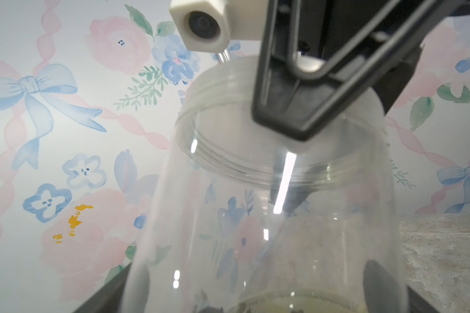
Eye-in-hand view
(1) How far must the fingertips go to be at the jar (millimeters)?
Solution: Around 26mm
